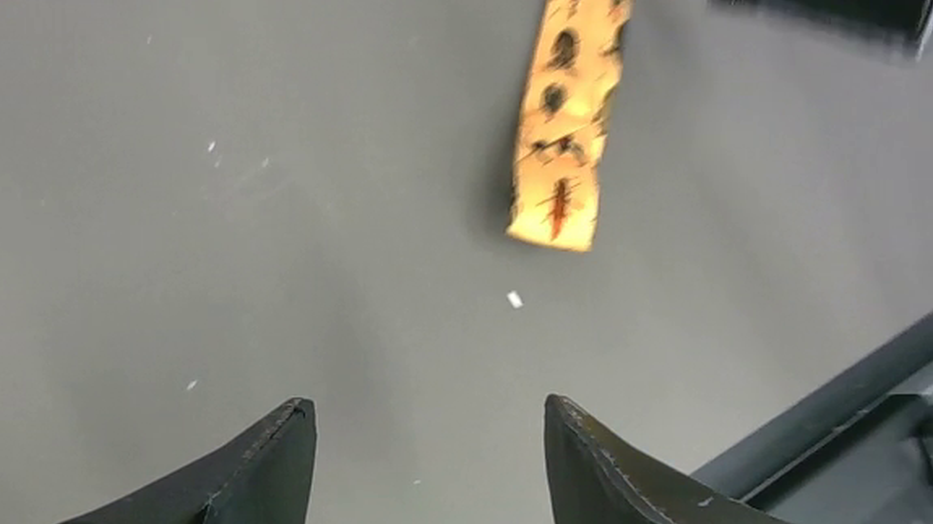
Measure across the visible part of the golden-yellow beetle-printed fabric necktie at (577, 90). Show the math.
True size ≈ 4.0 cm
Edge pixels: (528, 82), (611, 96)
Apparent size = sqrt((611 - 528)^2 + (96 - 82)^2) = 84 px
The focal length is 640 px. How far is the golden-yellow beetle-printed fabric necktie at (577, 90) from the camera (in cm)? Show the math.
Depth = focal length * true size / apparent size = 640 * 4.0 / 84 = 30.5 cm
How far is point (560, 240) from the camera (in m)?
0.264
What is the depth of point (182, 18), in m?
0.246
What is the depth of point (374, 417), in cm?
26.4
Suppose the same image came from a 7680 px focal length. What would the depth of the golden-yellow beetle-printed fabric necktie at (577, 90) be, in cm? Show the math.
Depth = focal length * true size / apparent size = 7680 * 4.0 / 84 = 365.7 cm
